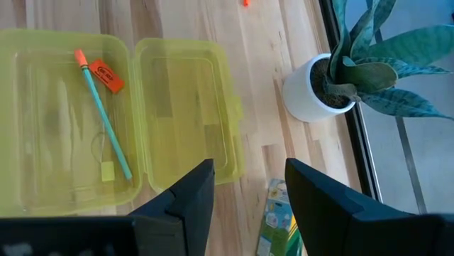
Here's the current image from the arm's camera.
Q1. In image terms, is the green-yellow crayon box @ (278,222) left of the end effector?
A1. nope

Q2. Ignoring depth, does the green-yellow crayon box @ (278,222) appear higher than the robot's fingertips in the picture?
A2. nope

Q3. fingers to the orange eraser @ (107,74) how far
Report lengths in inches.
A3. approx. 11.5 inches

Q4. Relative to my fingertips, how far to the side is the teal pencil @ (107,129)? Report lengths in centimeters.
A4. 17.4 centimeters to the left

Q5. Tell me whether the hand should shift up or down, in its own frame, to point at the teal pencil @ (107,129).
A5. down

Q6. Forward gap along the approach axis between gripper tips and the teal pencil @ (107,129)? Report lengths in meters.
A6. approx. 0.193 meters

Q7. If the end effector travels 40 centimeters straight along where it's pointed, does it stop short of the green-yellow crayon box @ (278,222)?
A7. nope

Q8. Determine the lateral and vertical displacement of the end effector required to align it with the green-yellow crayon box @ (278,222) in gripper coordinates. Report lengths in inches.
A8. 2.2 inches to the right, 6.8 inches down

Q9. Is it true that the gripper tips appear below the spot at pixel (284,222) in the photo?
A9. nope

